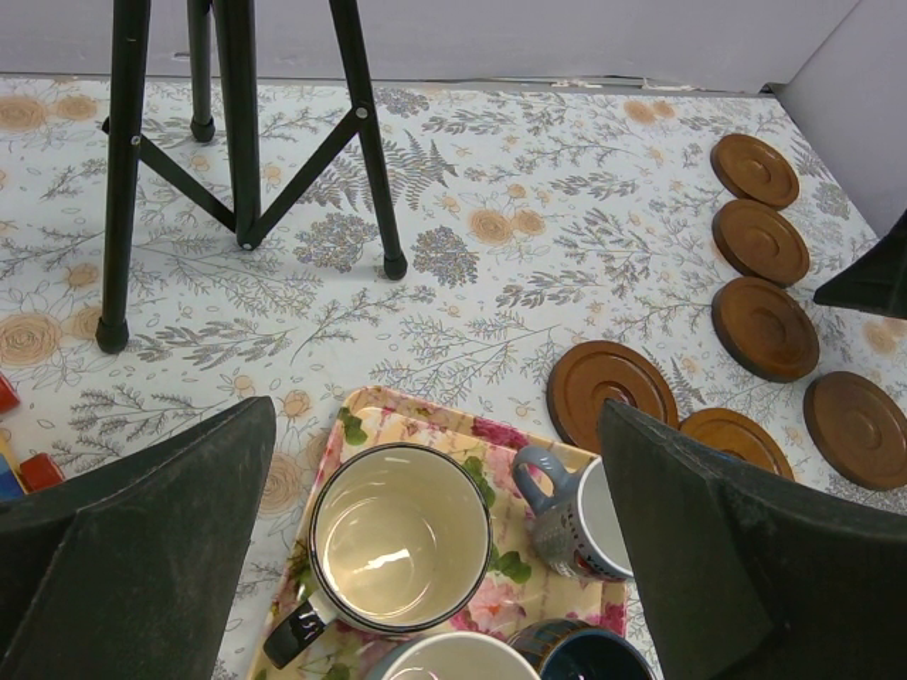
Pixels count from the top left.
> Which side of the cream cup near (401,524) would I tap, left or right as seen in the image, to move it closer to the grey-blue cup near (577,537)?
left
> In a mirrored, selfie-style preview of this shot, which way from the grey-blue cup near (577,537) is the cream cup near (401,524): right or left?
right
